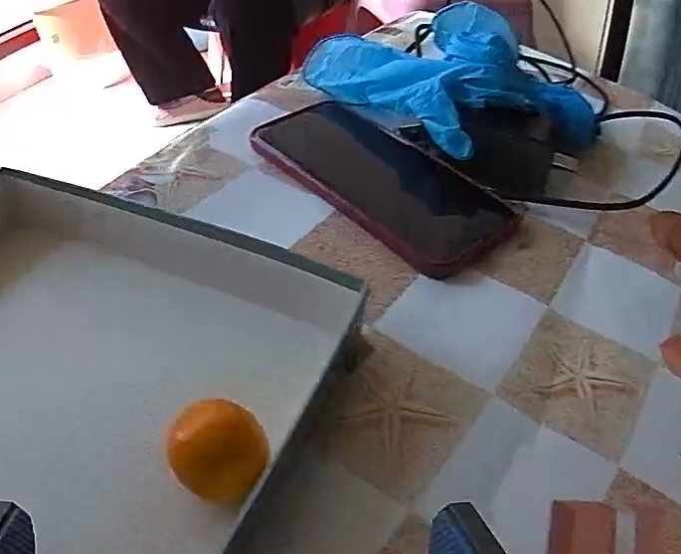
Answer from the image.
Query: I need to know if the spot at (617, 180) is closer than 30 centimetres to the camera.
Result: nope
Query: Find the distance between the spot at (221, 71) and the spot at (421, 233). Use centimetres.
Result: 144.2 centimetres
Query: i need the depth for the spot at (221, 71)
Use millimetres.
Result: 1603 millimetres
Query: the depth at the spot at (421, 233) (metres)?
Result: 0.316 metres
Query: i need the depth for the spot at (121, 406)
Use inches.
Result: 9.1 inches
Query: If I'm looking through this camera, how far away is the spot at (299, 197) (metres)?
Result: 0.348 metres
